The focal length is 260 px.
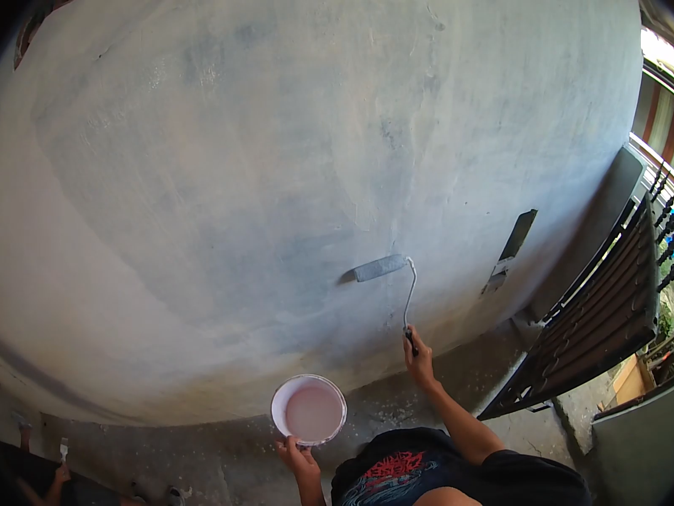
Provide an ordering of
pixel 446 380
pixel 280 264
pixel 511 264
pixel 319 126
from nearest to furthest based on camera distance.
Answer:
pixel 319 126
pixel 280 264
pixel 511 264
pixel 446 380

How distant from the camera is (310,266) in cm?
52.5

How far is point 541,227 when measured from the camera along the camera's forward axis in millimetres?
710

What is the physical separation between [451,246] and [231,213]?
0.518 meters

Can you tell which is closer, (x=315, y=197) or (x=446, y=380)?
(x=315, y=197)

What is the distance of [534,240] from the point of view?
0.763 metres

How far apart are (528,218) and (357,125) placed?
642mm

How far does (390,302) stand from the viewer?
72.9cm

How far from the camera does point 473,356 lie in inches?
53.08

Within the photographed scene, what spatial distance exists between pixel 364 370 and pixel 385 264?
76.0 centimetres

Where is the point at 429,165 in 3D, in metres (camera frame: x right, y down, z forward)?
(0.163, -0.155, 0.422)

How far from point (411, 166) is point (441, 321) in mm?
773

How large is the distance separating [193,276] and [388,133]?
42.8cm

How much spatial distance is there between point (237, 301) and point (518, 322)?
5.530 feet

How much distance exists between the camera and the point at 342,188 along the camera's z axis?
415 mm

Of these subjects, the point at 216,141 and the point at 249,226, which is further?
the point at 249,226

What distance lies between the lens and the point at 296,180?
378 mm

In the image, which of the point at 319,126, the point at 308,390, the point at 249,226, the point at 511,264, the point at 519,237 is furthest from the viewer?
the point at 511,264

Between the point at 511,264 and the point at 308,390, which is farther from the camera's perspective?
the point at 511,264

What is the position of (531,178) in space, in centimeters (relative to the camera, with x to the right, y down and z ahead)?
(50.0, -19.6, 51.3)

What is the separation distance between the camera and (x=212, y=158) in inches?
12.25

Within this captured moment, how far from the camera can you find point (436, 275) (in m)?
0.704

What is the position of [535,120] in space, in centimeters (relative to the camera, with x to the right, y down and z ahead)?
(42.3, -29.0, 38.5)
